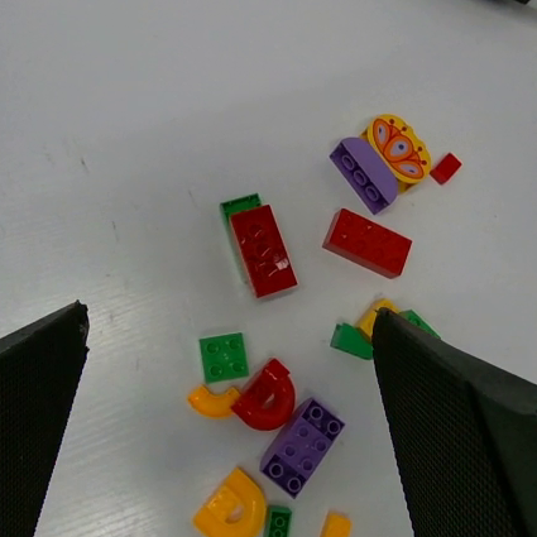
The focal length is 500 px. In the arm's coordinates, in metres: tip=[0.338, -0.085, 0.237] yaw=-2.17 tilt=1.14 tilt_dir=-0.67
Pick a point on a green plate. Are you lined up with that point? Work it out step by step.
Green plate: pixel (224, 356)
Spot straight below the gripper: (193, 353)
Error right in the image ≈ 0.021 m
Error up in the image ≈ -0.003 m
Image right, in the arm's axes = (cos(yaw), sin(yaw)) = (cos(-2.17), sin(-2.17)) = (-0.564, -0.826)
Image up, in the arm's axes = (-sin(yaw), cos(yaw)) = (0.826, -0.564)
Move = error right × image right + error up × image up = 0.021 × (-0.564, -0.826) + (-0.003) × (0.826, -0.564) = (-0.014, -0.016) m
Target = tip + move = (0.338, -0.085) + (-0.014, -0.016) = (0.324, -0.101) m
Distance to move = √((-0.014)² + (-0.016)²) = 0.021 m
Lined up (within 0.02 m)? 0.021 ≥ 0.02, so no
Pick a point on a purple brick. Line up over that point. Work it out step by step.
Purple brick: pixel (303, 446)
Spot straight below the gripper: (193, 353)
Error right in the image ≈ 0.080 m
Error up in the image ≈ -0.064 m
Image right, in the arm's axes = (cos(yaw), sin(yaw)) = (cos(-2.17), sin(-2.17)) = (-0.564, -0.826)
Image up, in the arm's axes = (-sin(yaw), cos(yaw)) = (0.826, -0.564)
Move = error right × image right + error up × image up = 0.080 × (-0.564, -0.826) + (-0.064) × (0.826, -0.564) = (-0.098, -0.030) m
Target = tip + move = (0.338, -0.085) + (-0.098, -0.030) = (0.240, -0.115) m
Distance to move = √((-0.098)² + (-0.030)²) = 0.102 m
Lined up before moving (within 0.02 m)? 0.102 ≥ 0.02, so no
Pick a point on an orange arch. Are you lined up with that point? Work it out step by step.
Orange arch: pixel (233, 508)
Spot straight below the gripper: (193, 353)
Error right in the image ≈ 0.032 m
Error up in the image ≈ -0.107 m
Image right, in the arm's axes = (cos(yaw), sin(yaw)) = (cos(-2.17), sin(-2.17)) = (-0.564, -0.826)
Image up, in the arm's axes = (-sin(yaw), cos(yaw)) = (0.826, -0.564)
Move = error right × image right + error up × image up = 0.032 × (-0.564, -0.826) + (-0.107) × (0.826, -0.564) = (-0.106, 0.034) m
Target = tip + move = (0.338, -0.085) + (-0.106, 0.034) = (0.232, -0.051) m
Distance to move = √((-0.106)² + 0.034²) = 0.111 m
Lined up (within 0.02 m)? 0.111 ≥ 0.02, so no
